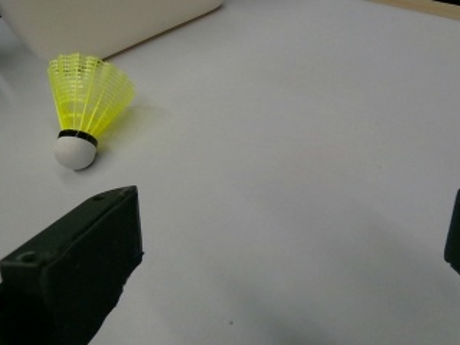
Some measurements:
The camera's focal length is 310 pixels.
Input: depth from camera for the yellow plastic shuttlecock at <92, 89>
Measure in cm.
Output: 23.6cm
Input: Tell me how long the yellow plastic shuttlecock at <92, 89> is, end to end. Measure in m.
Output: 0.070m
